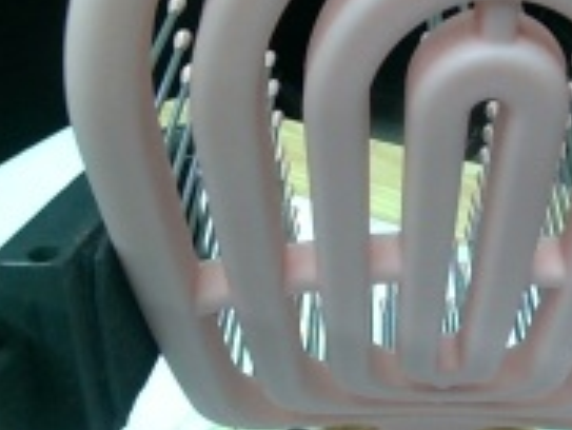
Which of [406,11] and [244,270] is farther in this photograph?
[244,270]

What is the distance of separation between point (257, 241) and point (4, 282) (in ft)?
0.08

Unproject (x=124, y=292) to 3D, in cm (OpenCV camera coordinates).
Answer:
(-1.8, 0.8, 8.2)

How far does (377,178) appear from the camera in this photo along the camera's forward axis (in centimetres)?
42.7

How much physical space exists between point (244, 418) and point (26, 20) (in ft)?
4.11

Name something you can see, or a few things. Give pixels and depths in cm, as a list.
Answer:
- pink vented hairbrush (510, 90): 5.9 cm

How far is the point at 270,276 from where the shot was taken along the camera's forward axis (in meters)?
0.08

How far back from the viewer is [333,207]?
0.07 m

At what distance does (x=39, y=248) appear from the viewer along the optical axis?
0.08m

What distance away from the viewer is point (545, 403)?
0.09 m

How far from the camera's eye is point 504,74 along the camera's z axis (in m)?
0.06

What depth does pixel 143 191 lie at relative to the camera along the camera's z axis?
0.07 m

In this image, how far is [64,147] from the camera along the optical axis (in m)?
0.51

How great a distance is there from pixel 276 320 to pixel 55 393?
0.079 feet

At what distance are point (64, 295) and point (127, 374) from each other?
0.02 m

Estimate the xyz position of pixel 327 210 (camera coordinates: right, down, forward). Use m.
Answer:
(0.004, -0.001, 0.071)
